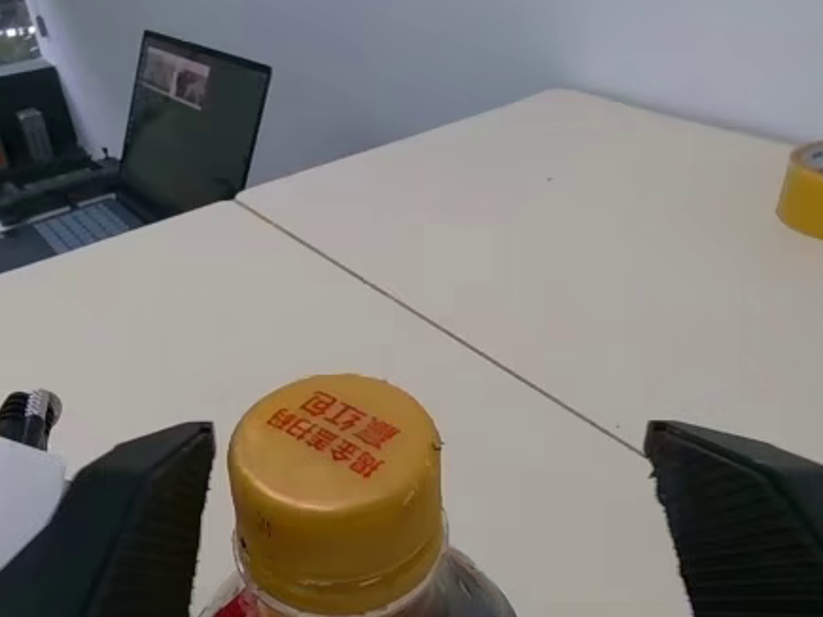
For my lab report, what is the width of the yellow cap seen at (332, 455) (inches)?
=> Just about 1.0 inches.
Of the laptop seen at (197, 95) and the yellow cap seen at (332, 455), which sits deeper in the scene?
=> My answer is the laptop.
